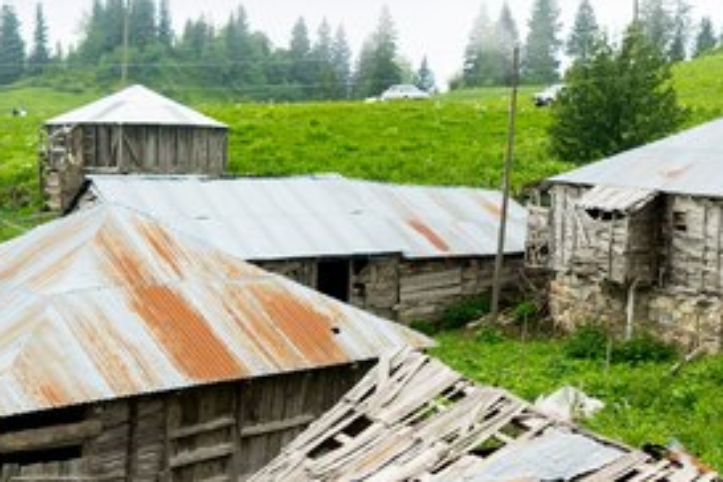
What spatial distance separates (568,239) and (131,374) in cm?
1636

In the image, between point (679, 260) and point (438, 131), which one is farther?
point (438, 131)

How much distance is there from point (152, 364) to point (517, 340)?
15.6m

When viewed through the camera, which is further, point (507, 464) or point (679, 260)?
point (679, 260)

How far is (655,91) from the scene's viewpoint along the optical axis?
40940 millimetres

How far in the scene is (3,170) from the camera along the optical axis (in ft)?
184

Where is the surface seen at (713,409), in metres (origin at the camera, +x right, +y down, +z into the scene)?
(6.78, 3.24, 20.54)

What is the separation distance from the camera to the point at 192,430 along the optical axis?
52.4ft

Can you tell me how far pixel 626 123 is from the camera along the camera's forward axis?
131 feet

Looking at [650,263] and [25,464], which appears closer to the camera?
[25,464]

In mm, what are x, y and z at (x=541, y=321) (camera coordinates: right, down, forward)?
(5045, 2259, 30308)

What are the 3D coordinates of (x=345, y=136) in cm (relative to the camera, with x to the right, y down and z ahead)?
(-78, -555, 5889)

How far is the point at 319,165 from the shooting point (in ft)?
174

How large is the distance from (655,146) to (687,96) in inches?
1464

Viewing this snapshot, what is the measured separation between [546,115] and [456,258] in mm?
32918

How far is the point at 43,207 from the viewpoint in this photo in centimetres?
4816

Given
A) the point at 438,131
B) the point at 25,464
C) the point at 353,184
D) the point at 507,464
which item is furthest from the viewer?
the point at 438,131

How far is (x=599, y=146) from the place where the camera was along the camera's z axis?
40.4 m

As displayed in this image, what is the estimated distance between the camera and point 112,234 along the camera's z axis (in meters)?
18.0

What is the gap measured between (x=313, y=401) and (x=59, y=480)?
430 cm

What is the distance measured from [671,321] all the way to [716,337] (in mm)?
1362

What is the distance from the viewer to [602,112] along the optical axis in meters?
40.2

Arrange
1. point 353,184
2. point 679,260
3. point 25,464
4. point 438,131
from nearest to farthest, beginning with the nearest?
point 25,464 → point 679,260 → point 353,184 → point 438,131
